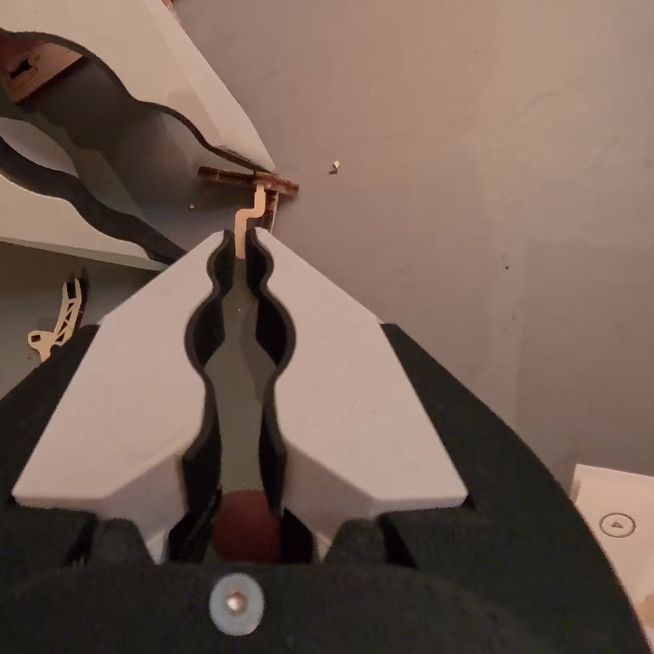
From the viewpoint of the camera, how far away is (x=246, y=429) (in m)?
0.161

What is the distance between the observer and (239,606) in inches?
2.17

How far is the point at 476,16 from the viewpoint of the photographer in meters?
0.155

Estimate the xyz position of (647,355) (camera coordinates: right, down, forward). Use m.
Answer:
(0.088, 0.006, 0.156)

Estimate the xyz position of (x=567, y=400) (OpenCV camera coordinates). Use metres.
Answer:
(0.067, 0.020, 0.157)

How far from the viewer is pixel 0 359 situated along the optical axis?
16.4 cm

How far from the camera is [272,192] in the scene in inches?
5.98

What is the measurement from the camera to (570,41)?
15.4 cm

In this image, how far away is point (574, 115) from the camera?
15.5cm

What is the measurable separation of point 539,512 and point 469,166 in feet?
0.379

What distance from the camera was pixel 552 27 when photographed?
0.155 meters

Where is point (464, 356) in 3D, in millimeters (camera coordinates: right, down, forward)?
(39, 7, 158)

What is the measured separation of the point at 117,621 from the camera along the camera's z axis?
0.048 meters
